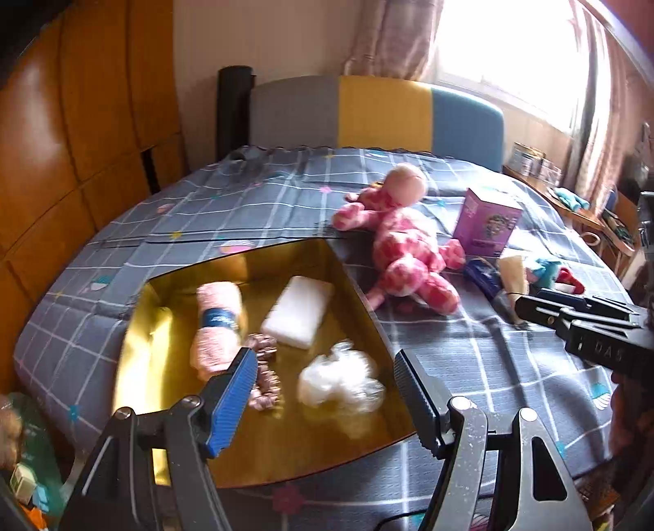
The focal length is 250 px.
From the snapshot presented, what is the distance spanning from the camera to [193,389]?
0.777ft

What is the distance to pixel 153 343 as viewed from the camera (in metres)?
0.278

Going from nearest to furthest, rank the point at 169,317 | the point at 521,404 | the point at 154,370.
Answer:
the point at 521,404
the point at 154,370
the point at 169,317

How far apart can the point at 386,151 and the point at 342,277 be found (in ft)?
2.494

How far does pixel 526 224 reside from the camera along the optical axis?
51.2 cm

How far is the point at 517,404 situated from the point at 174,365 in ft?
1.356

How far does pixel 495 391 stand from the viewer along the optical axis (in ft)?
0.723

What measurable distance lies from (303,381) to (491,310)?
28.2cm

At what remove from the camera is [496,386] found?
8.86 inches

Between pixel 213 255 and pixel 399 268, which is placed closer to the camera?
pixel 399 268

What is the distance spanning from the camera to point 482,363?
0.250 metres

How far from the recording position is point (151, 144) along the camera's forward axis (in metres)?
0.834

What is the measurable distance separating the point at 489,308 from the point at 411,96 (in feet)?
2.981

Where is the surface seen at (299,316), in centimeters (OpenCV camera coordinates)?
(-2.9, 3.6, 28.4)

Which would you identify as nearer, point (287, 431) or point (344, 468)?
point (344, 468)

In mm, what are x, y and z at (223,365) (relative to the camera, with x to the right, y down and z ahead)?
(-101, 80, 228)

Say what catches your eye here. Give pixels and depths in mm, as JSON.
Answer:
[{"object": "brownish scrunchie", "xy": [266, 367], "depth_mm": 242}, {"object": "gold tray", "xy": [138, 367], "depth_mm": 231}, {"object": "white sponge block", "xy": [298, 310], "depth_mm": 291}, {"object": "rolled pink towel", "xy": [216, 322], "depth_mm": 257}, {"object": "white fluffy wad", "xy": [339, 382], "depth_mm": 205}]

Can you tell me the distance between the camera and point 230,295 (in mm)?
291
